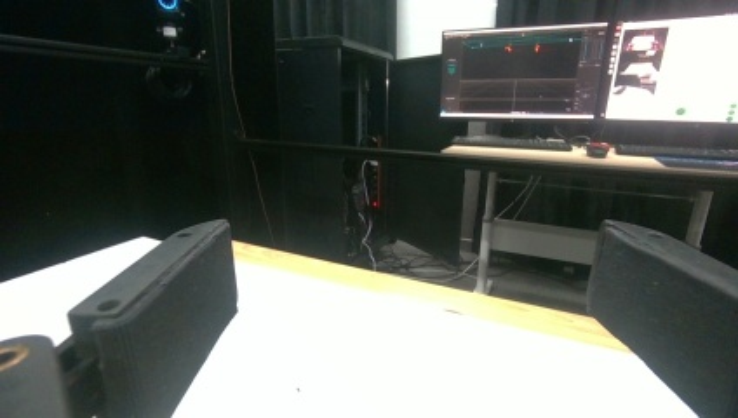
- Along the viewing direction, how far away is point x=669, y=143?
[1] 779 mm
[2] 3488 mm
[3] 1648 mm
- 3
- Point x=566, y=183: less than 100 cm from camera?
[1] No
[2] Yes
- 1
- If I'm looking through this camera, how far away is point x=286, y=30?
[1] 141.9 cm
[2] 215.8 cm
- 2
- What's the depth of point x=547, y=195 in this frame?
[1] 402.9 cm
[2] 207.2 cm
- 2
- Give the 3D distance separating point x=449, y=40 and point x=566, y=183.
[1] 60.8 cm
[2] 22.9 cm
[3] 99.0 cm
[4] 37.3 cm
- 3
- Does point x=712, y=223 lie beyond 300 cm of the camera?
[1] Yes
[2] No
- 2
